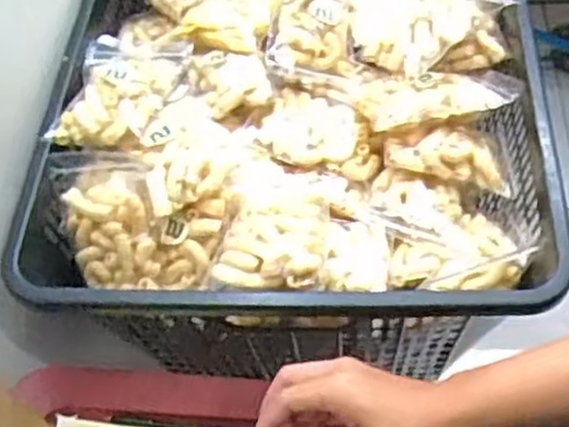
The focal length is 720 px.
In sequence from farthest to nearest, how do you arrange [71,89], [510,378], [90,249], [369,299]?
[71,89], [90,249], [369,299], [510,378]

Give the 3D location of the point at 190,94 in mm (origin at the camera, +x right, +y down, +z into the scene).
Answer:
(-84, -108, 657)

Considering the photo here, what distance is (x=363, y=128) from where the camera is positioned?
0.660 metres

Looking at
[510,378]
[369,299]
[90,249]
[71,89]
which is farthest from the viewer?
[71,89]

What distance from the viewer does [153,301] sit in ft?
1.734

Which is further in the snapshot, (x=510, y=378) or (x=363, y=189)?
(x=363, y=189)

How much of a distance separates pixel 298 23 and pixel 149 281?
28.2 cm

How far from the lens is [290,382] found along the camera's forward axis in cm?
46.9

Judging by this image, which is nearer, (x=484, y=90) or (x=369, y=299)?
(x=369, y=299)

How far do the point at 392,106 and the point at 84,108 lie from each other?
0.264 metres

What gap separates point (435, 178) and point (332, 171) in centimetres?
9.1

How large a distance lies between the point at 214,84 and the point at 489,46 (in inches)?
10.42

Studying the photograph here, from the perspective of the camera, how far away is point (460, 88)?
64.6 cm

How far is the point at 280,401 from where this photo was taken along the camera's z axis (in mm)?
464

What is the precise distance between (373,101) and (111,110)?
0.227 metres

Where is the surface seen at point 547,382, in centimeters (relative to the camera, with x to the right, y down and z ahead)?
(15.0, 9.6, 41.0)

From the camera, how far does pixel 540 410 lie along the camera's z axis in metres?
0.409

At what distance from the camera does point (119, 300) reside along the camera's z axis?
20.89 inches

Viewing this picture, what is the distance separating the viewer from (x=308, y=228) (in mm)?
558

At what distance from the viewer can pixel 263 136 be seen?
67.1cm

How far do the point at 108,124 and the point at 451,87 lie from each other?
30.1 cm

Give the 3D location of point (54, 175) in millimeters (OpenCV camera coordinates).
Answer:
(-188, -31, 603)
